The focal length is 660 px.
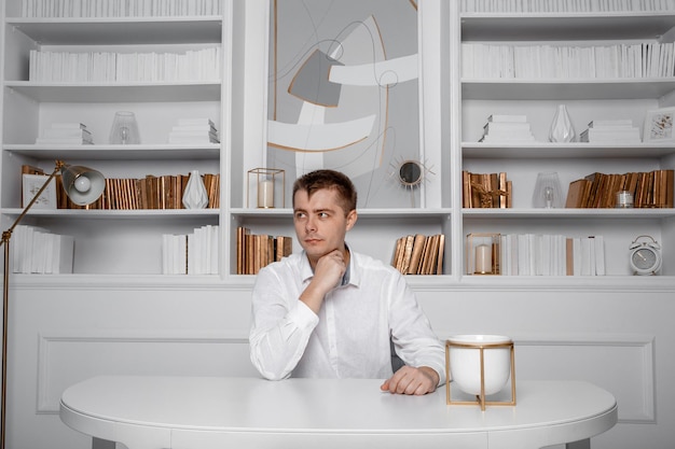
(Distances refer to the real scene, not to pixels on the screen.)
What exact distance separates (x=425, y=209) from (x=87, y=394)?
2.19 m

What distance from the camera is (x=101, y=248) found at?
12.3 feet

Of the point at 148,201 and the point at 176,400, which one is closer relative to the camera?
the point at 176,400

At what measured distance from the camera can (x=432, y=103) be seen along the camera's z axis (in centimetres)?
365

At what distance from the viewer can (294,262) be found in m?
2.10

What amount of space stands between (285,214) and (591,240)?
63.1 inches

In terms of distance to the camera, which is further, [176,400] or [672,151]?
[672,151]

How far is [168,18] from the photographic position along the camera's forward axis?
345cm

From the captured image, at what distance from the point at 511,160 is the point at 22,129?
8.92 ft

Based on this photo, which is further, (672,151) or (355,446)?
(672,151)

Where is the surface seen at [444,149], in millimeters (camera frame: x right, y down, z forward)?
(574, -404, 3521)

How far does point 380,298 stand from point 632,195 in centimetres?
195

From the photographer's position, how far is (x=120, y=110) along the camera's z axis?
379 centimetres

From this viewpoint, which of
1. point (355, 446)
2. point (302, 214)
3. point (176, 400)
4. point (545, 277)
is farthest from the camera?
point (545, 277)

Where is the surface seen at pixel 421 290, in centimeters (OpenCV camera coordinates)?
(41, 32, 323)

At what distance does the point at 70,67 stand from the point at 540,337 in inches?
111

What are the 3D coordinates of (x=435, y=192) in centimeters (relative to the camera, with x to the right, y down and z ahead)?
(53, -18, 359)

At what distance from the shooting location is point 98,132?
12.4 feet

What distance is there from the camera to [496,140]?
11.2ft

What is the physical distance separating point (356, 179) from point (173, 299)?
1.16m

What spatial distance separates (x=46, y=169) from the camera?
3.81 m

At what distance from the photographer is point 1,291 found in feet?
10.9

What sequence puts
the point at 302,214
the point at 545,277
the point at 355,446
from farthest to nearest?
1. the point at 545,277
2. the point at 302,214
3. the point at 355,446
